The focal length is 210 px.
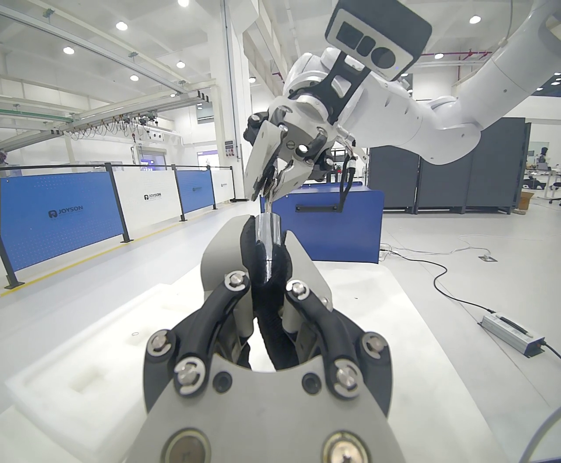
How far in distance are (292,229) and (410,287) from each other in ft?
4.366

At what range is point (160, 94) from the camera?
5.225 metres

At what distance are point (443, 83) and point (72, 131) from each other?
34.900 feet

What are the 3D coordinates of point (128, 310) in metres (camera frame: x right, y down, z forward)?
(-0.279, 0.149, 0.407)

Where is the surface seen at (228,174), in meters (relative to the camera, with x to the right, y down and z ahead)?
(-1.208, -1.803, 6.282)

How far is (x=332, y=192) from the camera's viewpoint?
2.212ft

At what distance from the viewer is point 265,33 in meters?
4.528

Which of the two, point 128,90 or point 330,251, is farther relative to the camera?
point 128,90

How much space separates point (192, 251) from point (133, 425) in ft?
8.285

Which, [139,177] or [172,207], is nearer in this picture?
[139,177]

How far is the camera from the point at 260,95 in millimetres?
6719

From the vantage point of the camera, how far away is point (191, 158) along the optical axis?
6406 millimetres

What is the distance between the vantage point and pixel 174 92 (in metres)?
5.189

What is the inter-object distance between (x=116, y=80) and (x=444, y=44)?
8.404 metres

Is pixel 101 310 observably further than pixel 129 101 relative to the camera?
No

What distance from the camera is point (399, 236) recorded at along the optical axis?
2.667 meters

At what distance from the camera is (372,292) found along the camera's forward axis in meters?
0.482

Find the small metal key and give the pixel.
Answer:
[268, 198]
